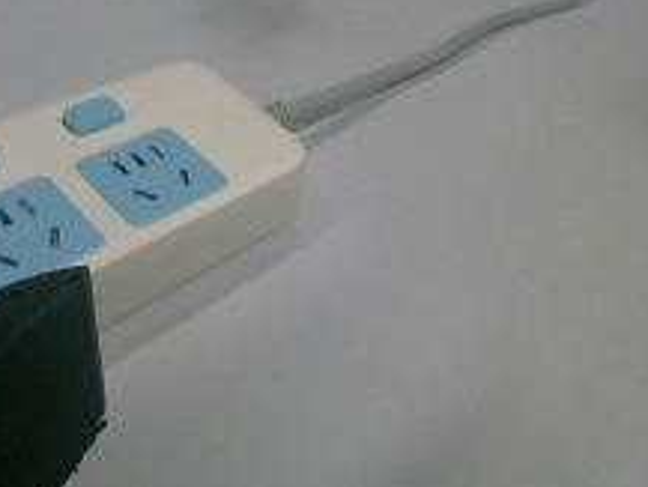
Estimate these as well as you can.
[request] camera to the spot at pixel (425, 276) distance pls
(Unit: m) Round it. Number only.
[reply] 0.23
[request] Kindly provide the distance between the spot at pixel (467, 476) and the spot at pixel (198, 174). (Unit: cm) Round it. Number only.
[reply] 12
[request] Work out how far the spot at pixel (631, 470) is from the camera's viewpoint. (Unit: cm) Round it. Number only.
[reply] 19
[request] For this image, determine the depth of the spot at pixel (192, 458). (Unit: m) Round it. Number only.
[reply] 0.17
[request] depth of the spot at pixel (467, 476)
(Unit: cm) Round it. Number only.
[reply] 18
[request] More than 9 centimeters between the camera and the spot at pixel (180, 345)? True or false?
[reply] True
